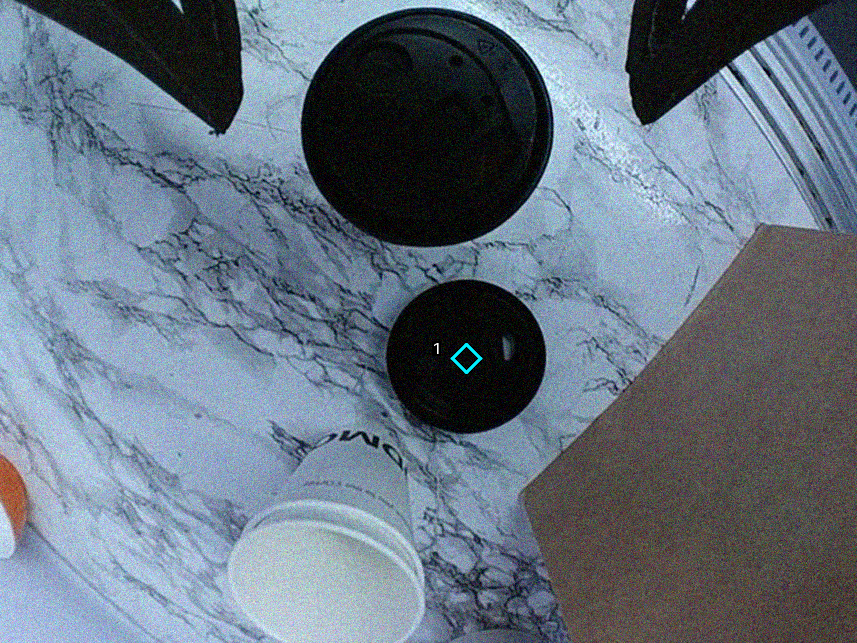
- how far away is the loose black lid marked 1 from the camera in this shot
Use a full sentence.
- From the lens, the loose black lid marked 1 is about 10.7 inches away.
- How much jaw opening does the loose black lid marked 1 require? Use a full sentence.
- The true width of the loose black lid marked 1 is 3.6 inches.
